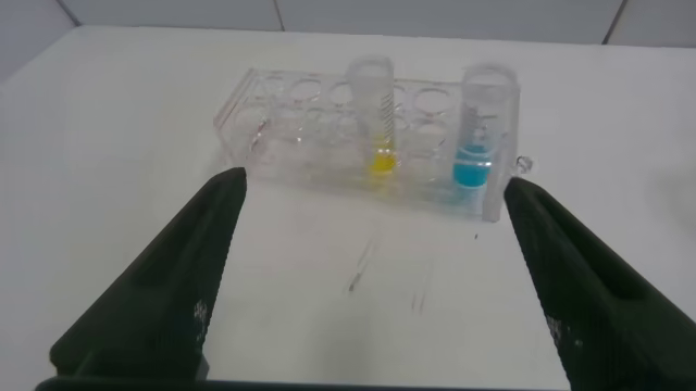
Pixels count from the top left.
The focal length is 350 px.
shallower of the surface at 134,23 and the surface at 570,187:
surface at 570,187
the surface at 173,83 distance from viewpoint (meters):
0.475
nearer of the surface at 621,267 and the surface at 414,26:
surface at 621,267
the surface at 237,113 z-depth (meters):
0.413
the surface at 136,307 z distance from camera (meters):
0.070
